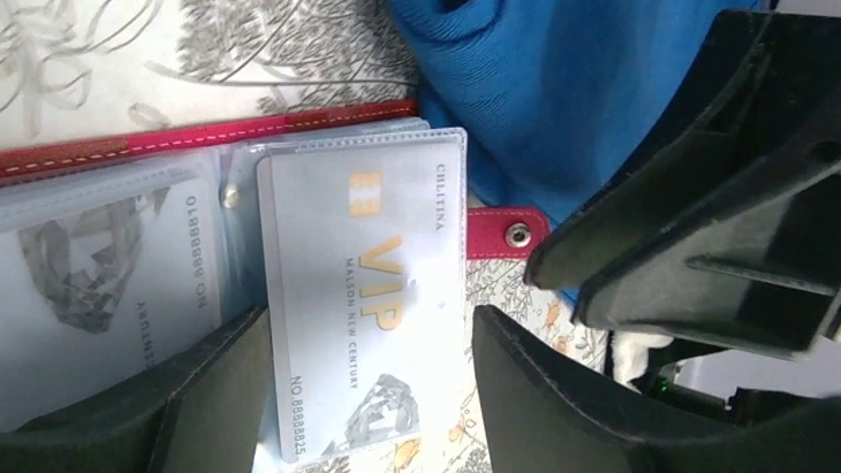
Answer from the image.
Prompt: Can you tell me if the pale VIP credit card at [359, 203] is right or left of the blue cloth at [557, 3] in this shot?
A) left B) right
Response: A)

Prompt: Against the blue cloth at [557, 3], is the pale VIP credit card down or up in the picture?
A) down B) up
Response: A)

